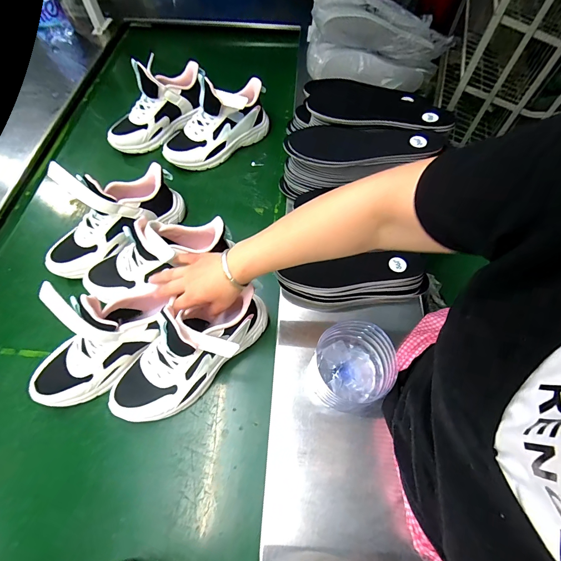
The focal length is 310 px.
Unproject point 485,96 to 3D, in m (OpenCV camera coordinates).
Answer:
(0.924, -0.831, 1.399)

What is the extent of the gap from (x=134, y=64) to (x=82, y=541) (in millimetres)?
805

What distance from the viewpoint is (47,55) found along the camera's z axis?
91.6 cm

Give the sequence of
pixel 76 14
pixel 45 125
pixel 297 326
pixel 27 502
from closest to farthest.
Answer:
pixel 27 502, pixel 297 326, pixel 45 125, pixel 76 14

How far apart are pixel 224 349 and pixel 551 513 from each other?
1.055ft

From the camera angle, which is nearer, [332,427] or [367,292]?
[332,427]

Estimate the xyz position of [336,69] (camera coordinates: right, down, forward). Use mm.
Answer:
(132, -499, 731)

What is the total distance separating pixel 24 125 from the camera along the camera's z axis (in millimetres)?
721

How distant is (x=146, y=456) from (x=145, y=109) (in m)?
0.682

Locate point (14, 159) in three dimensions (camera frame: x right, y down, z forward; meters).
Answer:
(-0.585, -0.265, 0.681)

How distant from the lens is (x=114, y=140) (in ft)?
2.247

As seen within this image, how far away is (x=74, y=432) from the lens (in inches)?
17.70

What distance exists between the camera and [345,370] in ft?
1.494

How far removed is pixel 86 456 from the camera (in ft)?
1.419

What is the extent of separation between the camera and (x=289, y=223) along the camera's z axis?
1.091 ft

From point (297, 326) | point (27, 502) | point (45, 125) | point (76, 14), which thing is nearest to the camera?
point (27, 502)

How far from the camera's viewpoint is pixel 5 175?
655 millimetres

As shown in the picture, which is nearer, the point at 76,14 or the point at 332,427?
the point at 332,427

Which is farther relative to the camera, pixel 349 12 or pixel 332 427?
pixel 349 12

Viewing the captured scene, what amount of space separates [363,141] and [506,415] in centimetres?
47.6

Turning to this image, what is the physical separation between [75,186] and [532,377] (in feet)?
1.906

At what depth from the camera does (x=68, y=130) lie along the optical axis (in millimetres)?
764

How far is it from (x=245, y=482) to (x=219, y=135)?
651 mm
